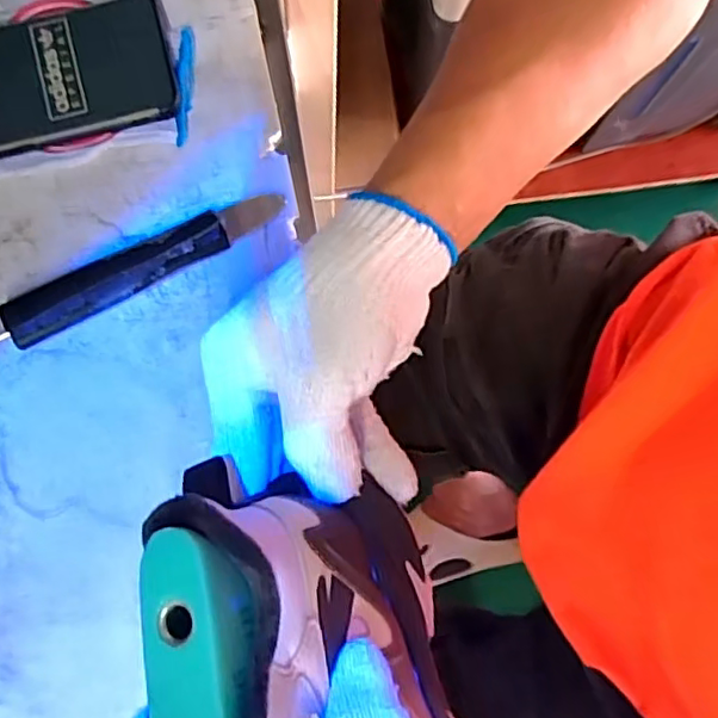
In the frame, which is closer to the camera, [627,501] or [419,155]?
[419,155]

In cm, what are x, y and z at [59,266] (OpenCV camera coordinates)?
(-17.5, -5.4, 39.6)

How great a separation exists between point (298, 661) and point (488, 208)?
0.22 m

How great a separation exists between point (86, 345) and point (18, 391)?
1.73 inches

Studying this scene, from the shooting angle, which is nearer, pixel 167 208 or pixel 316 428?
pixel 316 428

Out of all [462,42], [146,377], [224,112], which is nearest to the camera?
[462,42]

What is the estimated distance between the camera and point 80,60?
0.40m

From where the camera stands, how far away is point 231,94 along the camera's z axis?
42.8cm

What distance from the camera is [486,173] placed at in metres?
0.33

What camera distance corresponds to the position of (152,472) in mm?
372

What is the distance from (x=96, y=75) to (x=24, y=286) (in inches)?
5.14

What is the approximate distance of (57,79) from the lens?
39.7 centimetres

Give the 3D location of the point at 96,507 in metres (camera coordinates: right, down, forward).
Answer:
(-0.140, 0.079, 0.365)

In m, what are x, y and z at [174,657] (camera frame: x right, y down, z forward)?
(-0.062, 0.101, 0.235)

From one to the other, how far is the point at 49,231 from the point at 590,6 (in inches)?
12.28

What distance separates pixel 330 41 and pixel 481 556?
709mm

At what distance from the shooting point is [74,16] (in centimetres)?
40.2

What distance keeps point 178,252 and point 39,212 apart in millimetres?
91

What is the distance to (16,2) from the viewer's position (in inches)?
15.99

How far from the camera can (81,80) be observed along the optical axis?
398 millimetres

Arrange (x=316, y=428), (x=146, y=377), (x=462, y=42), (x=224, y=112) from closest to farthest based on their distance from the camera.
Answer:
(x=316, y=428)
(x=462, y=42)
(x=146, y=377)
(x=224, y=112)

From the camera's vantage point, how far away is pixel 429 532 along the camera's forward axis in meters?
0.99

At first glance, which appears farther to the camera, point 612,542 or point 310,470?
point 612,542
